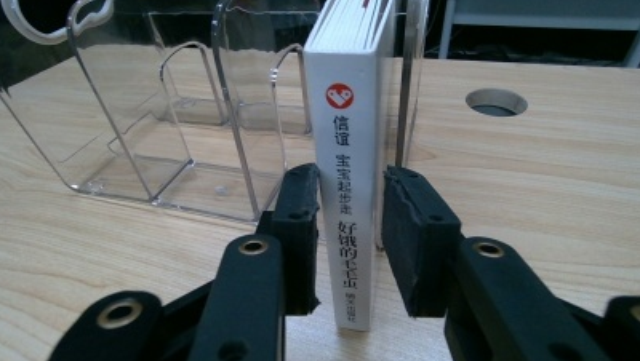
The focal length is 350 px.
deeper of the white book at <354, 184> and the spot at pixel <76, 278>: The spot at pixel <76, 278>
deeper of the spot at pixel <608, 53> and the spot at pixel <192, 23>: The spot at pixel <608, 53>
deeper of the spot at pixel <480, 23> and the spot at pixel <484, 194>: The spot at pixel <480, 23>
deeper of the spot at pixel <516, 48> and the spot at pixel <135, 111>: The spot at pixel <516, 48>
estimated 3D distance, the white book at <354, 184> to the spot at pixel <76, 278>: 19 cm
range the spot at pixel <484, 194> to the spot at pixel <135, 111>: 22 cm
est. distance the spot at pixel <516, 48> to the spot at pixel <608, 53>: 39 cm
